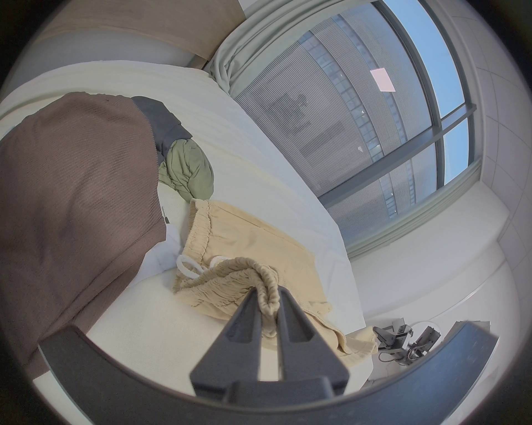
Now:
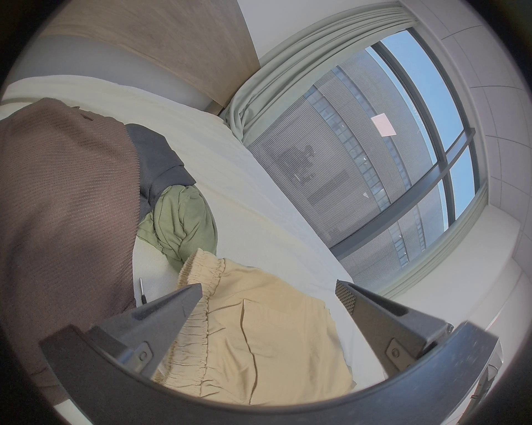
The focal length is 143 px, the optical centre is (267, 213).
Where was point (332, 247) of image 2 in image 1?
[320, 196]
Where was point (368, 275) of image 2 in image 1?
[354, 224]
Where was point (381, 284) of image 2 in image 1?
[366, 234]
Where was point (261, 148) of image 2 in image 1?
[250, 98]
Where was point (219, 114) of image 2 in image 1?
[204, 67]
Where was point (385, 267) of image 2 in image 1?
[371, 218]
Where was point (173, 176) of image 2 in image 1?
[176, 133]
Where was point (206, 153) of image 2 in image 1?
[196, 110]
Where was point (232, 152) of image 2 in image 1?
[220, 105]
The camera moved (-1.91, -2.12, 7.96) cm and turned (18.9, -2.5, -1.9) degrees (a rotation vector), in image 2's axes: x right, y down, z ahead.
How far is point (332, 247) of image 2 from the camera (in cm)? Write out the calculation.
In image 1: (320, 196)
Lens distortion: small
With the camera's turn undone = (320, 196) rotated by (-18.9, 2.5, 1.9) degrees = (328, 246)
Shift in x = 328 - 332 = -4 px, too small to triangulate
Depth by eye: about 137.7 cm
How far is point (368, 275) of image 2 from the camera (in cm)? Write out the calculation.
In image 1: (354, 224)
Lens distortion: too large to triangulate
Depth by eye: about 135.3 cm
